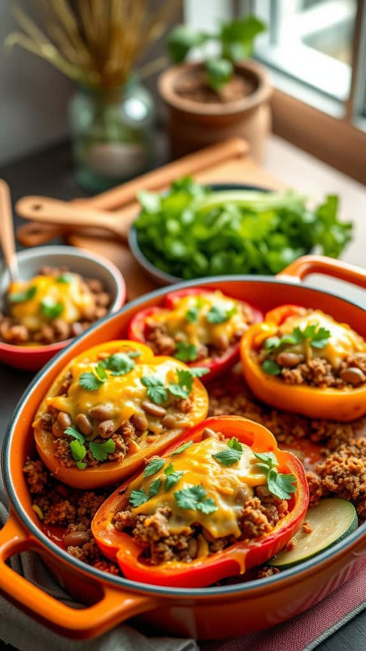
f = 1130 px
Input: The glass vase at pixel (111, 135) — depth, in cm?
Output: 140 cm
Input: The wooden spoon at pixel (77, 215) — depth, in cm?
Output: 129 cm
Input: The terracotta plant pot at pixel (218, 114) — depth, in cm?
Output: 135 cm
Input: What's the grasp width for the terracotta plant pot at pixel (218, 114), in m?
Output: 0.12 m
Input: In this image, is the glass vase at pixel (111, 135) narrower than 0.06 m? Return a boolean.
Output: False
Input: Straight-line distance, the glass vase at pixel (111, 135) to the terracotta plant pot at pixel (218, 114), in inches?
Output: 6 in
